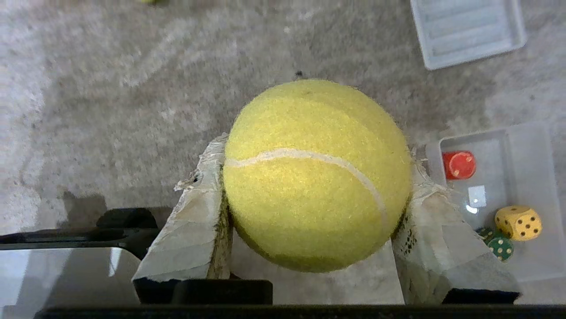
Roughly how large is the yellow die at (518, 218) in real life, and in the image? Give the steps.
Actual span ≈ 6.2 cm
Edge pixels: (518, 205), (518, 240)
Apparent span = 240 − 205 = 35 px
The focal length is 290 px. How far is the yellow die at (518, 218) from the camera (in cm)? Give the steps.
Distance = focal length × actual span / apparent span = 290 × 6.2 / 35 = 51.4 cm
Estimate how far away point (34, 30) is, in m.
0.594
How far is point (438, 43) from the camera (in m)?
0.540
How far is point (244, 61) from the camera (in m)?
0.568
